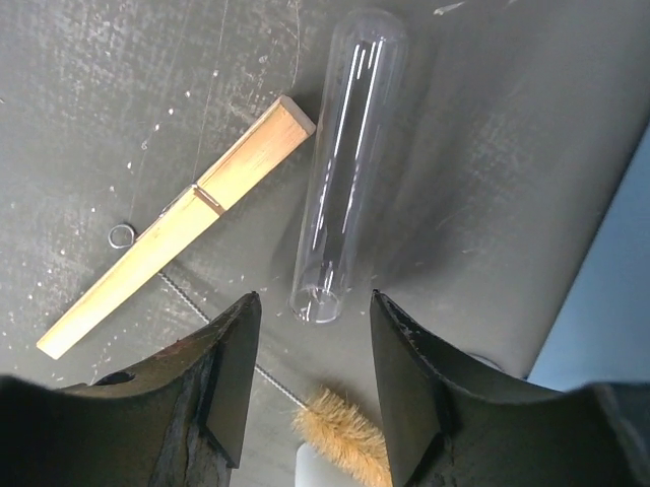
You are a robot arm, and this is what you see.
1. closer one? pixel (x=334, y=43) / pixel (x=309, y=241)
pixel (x=334, y=43)
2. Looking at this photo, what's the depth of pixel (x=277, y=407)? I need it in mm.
around 207 millimeters
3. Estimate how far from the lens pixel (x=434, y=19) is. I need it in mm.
around 105 millimeters
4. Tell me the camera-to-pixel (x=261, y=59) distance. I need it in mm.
around 116 millimeters
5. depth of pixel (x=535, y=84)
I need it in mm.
around 110 millimeters
